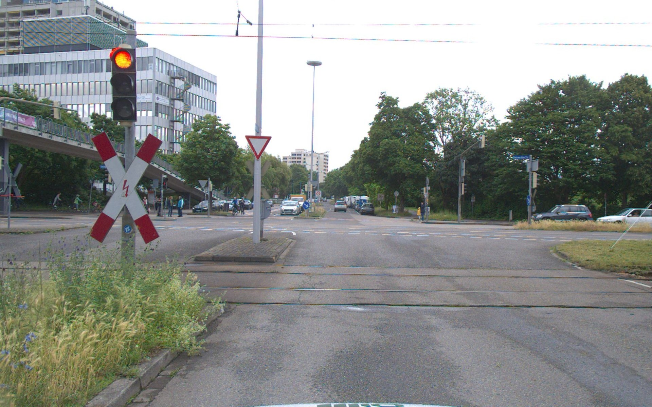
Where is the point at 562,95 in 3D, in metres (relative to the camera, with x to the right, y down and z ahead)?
(24.11, -10.38, 57.10)

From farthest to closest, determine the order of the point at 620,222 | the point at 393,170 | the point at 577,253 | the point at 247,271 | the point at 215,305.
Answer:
the point at 393,170, the point at 620,222, the point at 577,253, the point at 247,271, the point at 215,305

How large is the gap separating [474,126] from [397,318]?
64328 mm

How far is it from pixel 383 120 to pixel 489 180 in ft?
49.5

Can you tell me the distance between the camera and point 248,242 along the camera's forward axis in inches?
687

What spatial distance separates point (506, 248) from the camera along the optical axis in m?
17.5

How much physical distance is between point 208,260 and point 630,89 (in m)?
52.1

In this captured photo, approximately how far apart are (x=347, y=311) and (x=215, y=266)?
5714 millimetres

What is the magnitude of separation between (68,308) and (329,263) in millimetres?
8791

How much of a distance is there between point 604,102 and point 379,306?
53.8 m

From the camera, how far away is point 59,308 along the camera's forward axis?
4.79 metres

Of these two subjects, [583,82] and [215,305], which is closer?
[215,305]

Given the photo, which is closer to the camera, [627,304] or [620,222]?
[627,304]

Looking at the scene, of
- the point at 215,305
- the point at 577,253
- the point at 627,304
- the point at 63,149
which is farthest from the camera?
the point at 63,149

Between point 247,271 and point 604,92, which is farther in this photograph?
point 604,92

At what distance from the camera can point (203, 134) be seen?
53.0 metres

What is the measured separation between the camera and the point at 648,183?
51.5m

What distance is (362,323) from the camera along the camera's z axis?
6.84 meters

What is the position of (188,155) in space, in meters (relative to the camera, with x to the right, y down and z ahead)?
(-13.16, -3.91, 50.56)

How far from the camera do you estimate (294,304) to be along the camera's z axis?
8.11m

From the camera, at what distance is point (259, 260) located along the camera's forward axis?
13597mm

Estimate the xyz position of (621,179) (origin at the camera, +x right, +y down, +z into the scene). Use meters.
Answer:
(28.35, -1.92, 53.59)

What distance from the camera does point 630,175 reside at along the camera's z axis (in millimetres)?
51531
